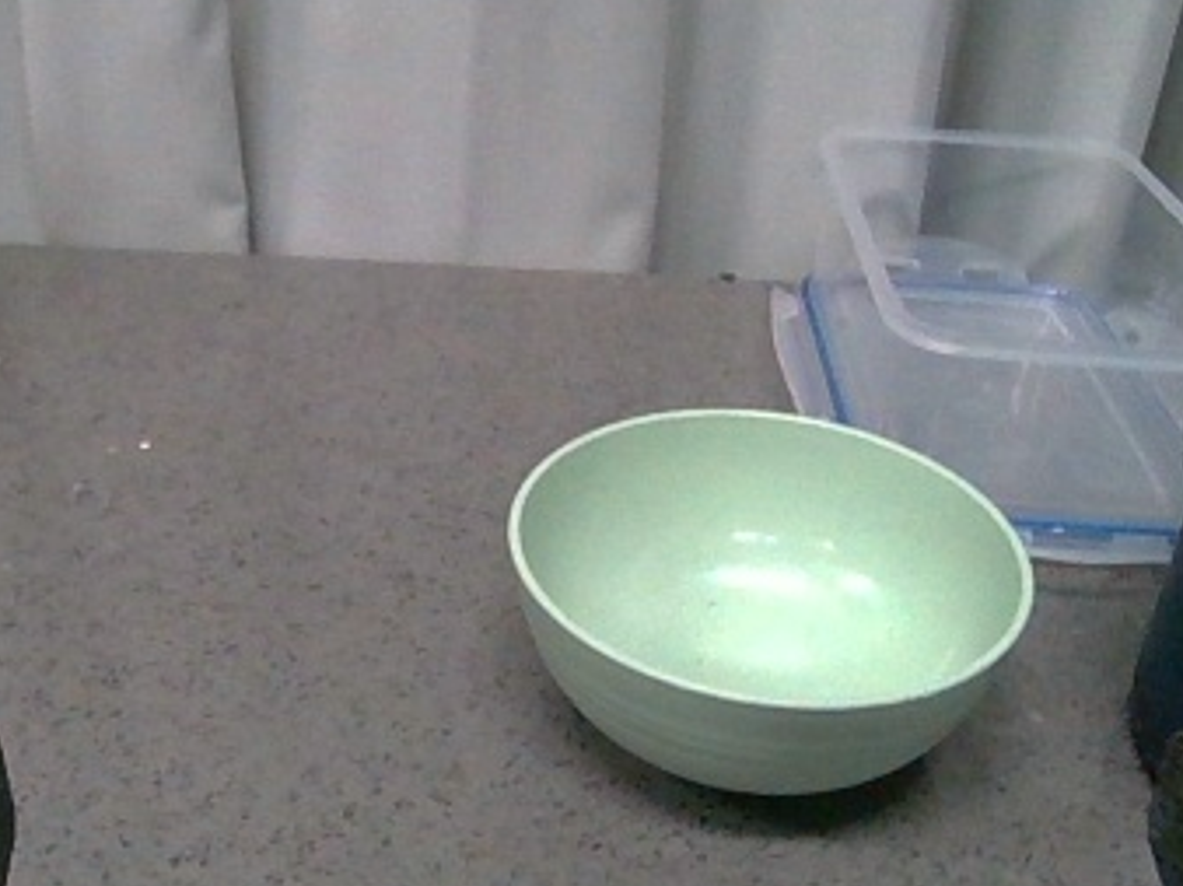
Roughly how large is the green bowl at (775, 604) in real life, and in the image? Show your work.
Physical span ≈ 12.8 cm
Opposite edges: (523, 602), (1030, 602)
Span in pixels = 1030 − 523 = 507 px
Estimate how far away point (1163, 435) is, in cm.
44.5
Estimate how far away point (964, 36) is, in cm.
63.6
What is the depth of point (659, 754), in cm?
35.0
